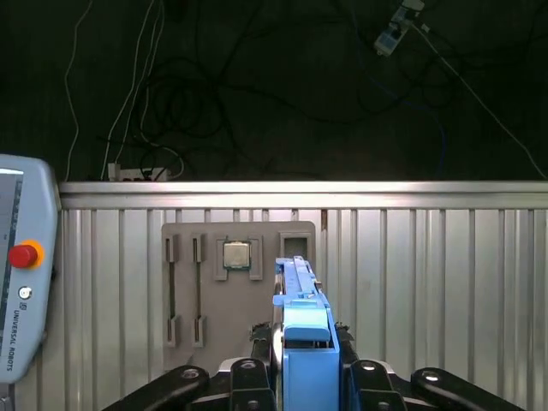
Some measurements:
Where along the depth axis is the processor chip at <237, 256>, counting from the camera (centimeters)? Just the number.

44.4

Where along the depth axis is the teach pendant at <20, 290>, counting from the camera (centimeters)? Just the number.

43.3

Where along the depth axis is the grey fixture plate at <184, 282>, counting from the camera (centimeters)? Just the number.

45.7

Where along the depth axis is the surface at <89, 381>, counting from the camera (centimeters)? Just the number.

46.9

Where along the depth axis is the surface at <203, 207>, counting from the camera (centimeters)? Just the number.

46.5

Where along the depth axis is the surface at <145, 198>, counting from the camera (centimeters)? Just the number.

46.6

